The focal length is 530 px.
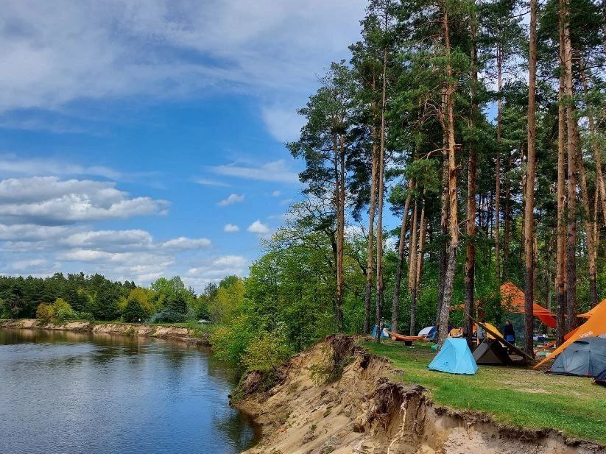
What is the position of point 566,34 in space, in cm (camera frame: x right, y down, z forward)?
(937, -683, 2037)

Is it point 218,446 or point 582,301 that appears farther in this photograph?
point 582,301

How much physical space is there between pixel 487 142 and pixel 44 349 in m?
66.1

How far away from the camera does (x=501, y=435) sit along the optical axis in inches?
411

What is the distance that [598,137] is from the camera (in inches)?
704

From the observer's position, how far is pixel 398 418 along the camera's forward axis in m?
13.8

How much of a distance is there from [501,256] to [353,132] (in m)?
14.9

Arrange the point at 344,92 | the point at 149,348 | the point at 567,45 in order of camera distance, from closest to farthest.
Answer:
1. the point at 567,45
2. the point at 344,92
3. the point at 149,348

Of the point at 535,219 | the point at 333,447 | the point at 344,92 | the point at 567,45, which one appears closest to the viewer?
the point at 333,447

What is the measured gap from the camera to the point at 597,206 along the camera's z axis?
3404cm

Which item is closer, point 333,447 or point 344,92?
point 333,447

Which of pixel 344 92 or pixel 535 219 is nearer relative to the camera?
pixel 344 92

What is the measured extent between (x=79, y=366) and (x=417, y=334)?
3432 cm

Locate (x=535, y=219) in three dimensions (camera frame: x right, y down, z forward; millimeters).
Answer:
(16468, -405, 39215)

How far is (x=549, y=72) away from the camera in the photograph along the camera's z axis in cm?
2553

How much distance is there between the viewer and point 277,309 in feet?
127

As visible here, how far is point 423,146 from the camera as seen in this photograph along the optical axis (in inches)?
1064

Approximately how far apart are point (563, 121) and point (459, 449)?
15.2 metres

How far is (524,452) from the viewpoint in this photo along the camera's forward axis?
9.85 meters

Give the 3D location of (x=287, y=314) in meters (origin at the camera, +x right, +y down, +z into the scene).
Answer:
(-1.14, 6.31, 37.56)

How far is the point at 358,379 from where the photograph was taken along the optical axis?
21.3 meters

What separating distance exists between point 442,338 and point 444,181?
7715 mm

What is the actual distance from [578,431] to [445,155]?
1789 centimetres
